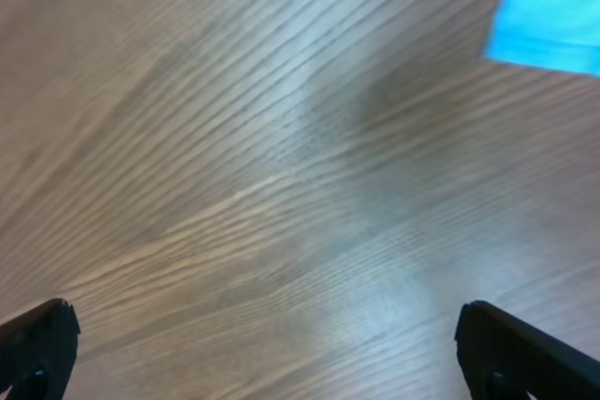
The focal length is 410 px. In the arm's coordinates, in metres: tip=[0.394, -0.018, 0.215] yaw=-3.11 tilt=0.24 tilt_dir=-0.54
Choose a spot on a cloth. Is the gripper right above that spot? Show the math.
Cloth: pixel (584, 19)
Going straight down, the gripper lands at: (327, 133)
Gap right in the image ≈ 0.152 m
Gap up in the image ≈ 0.078 m
Image right, in the arm's axes = (cos(yaw), sin(yaw)) = (cos(-3.11), sin(-3.11)) = (-1.000, -0.032)
Image up, in the arm's axes = (-sin(yaw), cos(yaw)) = (0.032, -1.000)
Move = gap right × image right + gap up × image up = 0.152 × (-1.000, -0.032) + 0.078 × (0.032, -1.000) = (-0.150, -0.083) m
New position = tip + move = (0.394, -0.018) + (-0.150, -0.083) = (0.244, -0.101) m
Distance to move = √((-0.150)² + (-0.083)²) = 0.171 m
Lined up (within 0.02 m)? 0.171 ≥ 0.02, so no
